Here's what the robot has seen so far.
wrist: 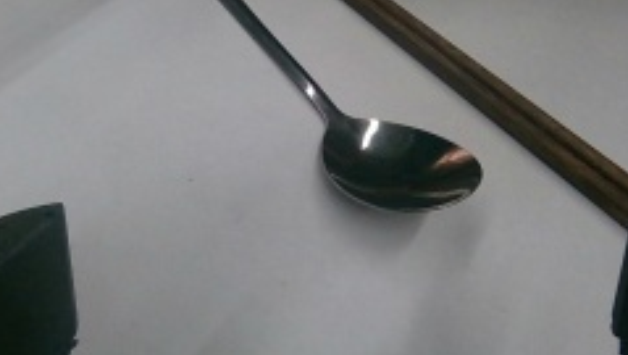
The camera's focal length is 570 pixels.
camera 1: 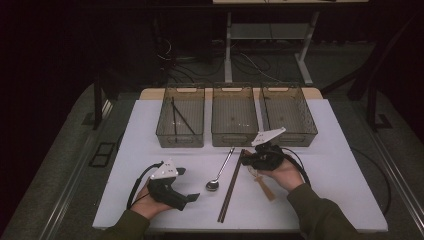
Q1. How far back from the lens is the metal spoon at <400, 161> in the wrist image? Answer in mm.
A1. 157 millimetres

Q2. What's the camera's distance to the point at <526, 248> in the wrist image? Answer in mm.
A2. 163 millimetres

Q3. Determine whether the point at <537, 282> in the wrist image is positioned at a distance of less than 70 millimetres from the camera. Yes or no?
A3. No

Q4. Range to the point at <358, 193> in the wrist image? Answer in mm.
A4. 152 millimetres

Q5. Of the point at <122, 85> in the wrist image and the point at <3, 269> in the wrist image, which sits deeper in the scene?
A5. The point at <122, 85> in the wrist image

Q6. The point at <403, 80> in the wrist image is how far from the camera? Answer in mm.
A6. 198 millimetres

